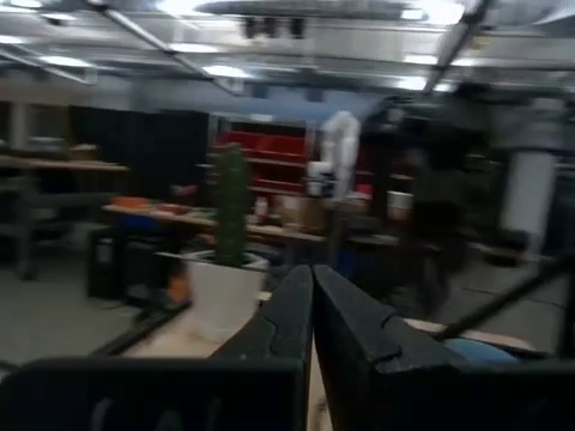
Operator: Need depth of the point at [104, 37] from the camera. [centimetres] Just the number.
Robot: 469
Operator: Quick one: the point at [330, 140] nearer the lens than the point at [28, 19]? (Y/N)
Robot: Y.
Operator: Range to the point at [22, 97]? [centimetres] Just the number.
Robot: 456
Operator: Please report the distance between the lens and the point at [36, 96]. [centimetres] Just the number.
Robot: 462
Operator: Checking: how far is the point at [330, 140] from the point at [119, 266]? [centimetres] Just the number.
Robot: 195
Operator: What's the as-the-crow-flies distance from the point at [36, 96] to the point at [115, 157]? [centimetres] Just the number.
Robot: 141
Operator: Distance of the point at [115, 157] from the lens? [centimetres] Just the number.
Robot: 429
